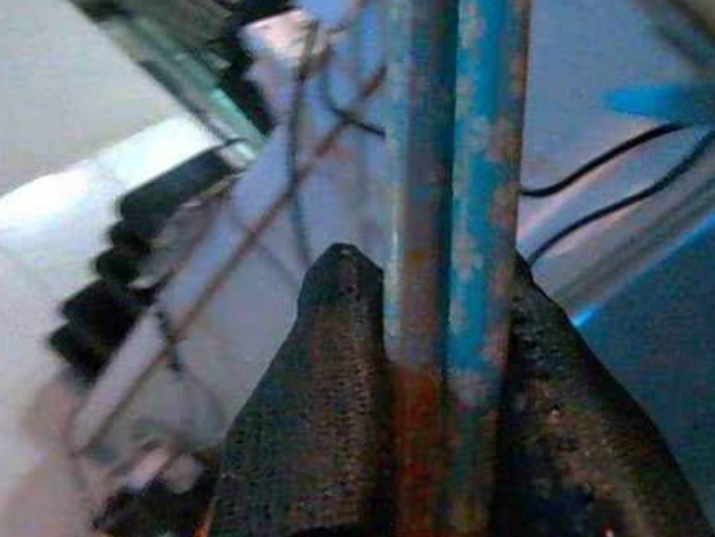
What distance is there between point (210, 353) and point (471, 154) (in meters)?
0.680

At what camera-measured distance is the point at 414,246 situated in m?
0.069

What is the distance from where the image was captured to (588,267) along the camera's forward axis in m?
0.421

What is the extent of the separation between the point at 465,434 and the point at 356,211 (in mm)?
462

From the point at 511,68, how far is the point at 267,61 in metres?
0.480

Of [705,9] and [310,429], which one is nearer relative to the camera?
[310,429]

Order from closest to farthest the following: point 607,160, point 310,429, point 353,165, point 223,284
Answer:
point 310,429, point 607,160, point 353,165, point 223,284

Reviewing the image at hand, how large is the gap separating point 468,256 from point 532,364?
0.044 feet

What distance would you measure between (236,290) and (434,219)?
1.934ft

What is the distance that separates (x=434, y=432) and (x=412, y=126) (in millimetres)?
34

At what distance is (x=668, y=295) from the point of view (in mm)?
372

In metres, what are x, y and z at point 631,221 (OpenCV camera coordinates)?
(0.177, -0.031, 0.417)

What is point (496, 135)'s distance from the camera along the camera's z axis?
6.5 centimetres

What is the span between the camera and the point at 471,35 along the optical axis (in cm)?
6.3

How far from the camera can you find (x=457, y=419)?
0.071 meters

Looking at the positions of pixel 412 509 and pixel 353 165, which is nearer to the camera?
pixel 412 509

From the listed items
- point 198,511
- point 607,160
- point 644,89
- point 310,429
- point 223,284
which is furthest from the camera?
point 198,511

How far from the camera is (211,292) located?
2.176 ft

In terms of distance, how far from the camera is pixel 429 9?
0.214 ft

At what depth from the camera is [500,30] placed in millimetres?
63

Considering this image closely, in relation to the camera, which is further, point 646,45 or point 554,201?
point 554,201

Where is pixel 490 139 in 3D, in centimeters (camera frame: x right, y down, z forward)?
(1.3, -1.3, 6.5)

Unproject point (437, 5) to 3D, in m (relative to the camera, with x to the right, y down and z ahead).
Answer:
(0.008, -0.027, 0.065)
